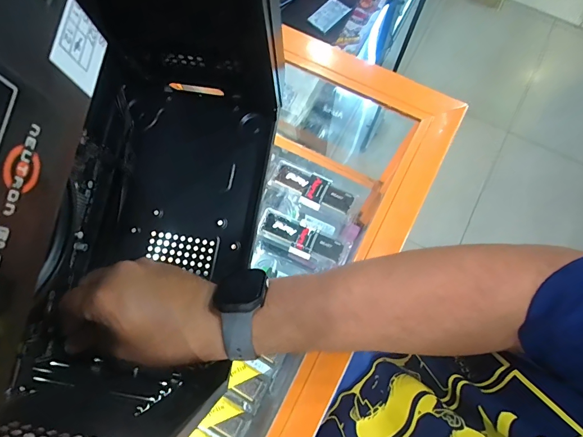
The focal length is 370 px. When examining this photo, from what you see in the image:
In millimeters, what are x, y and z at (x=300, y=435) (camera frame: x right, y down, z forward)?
(8, 184, 316)

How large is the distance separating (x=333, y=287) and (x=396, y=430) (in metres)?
0.12

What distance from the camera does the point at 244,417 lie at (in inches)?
21.49

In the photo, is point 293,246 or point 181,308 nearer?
point 181,308

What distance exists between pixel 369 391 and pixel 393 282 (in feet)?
0.40

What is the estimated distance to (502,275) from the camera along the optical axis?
24.3 cm

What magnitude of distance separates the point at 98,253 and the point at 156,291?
4.07 inches

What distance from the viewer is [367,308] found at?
0.859 ft

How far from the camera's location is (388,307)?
0.852ft

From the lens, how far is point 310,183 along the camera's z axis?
0.62 m

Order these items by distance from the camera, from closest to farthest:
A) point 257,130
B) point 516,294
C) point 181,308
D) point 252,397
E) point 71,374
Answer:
1. point 516,294
2. point 181,308
3. point 71,374
4. point 257,130
5. point 252,397

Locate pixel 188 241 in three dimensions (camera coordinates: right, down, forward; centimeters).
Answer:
(-9.7, 2.1, 34.8)

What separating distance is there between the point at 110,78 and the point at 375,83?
0.24 meters

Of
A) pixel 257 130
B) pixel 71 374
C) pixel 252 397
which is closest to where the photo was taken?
pixel 71 374

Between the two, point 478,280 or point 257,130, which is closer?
point 478,280

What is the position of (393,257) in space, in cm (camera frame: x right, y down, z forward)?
(7.8, 3.0, 28.4)

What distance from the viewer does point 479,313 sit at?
242mm

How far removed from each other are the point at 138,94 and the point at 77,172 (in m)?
0.11

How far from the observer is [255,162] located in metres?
0.36

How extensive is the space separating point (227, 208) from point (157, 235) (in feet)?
0.23

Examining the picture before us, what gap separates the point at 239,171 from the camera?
1.175ft

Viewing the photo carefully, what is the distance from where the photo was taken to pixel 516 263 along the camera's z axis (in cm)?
24.4

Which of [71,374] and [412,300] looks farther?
[71,374]
